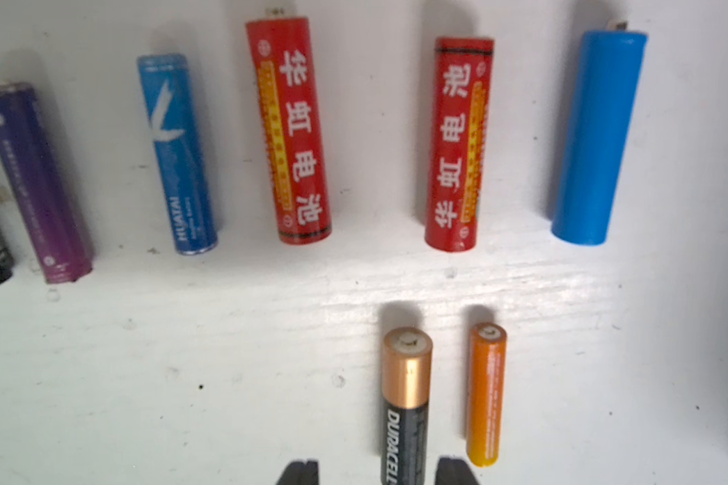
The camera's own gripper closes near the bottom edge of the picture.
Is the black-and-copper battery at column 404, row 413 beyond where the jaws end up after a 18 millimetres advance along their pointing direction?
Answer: yes
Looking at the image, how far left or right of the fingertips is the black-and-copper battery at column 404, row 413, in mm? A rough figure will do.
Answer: 6 to the right
